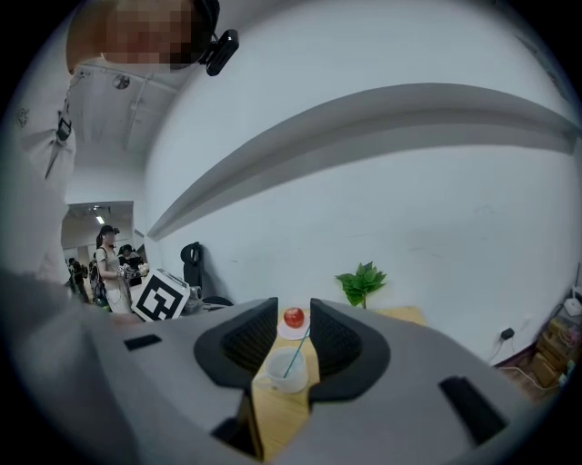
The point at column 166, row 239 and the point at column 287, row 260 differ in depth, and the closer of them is the point at column 287, row 260.
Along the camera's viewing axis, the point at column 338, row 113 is 38.1 centimetres out.
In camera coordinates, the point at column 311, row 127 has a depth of 45.1 centimetres.
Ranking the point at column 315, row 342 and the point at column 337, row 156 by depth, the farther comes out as the point at column 337, row 156.
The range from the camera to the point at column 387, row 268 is 44.6 centimetres.
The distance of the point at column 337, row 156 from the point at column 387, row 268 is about 47.1 centimetres.
